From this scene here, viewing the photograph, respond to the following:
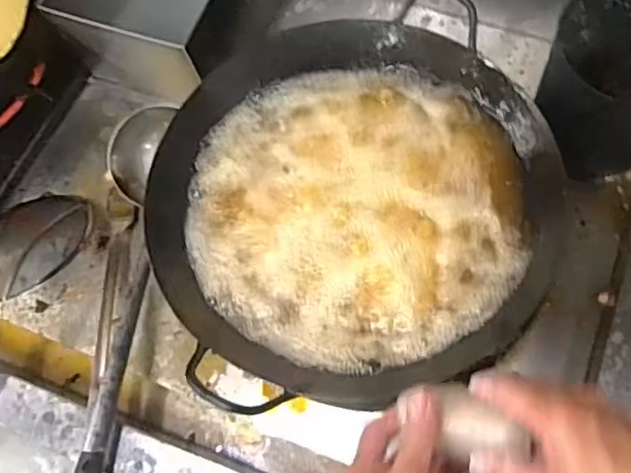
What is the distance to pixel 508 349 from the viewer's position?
711 millimetres

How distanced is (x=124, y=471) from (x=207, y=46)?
496 millimetres

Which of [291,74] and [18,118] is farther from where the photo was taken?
[18,118]

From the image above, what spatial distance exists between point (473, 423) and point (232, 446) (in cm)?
43.0

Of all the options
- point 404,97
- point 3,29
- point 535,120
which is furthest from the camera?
point 3,29

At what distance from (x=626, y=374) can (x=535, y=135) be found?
0.279 meters

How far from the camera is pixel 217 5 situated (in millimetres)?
776

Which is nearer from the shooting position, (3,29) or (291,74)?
(291,74)

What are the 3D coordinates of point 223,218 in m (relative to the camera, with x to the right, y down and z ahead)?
(-0.101, -0.020, 0.717)

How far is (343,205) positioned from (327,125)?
11.0 cm

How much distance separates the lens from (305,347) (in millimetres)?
647

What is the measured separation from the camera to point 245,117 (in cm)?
76.5

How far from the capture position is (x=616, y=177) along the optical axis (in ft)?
2.534

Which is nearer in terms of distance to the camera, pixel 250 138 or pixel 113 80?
pixel 250 138

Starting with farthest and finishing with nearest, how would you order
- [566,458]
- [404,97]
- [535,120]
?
[404,97] > [535,120] > [566,458]

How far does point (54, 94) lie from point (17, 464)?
1.009 meters

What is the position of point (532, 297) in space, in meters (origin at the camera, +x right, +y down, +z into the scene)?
(0.251, 0.071, 0.704)

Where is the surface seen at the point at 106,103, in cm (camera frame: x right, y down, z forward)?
(-29.3, -18.9, 92.6)

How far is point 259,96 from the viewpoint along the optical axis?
2.535ft

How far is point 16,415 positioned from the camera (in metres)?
0.746

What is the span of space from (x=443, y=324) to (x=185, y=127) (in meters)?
0.361

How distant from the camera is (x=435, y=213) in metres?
0.680

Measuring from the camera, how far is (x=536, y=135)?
0.677 m
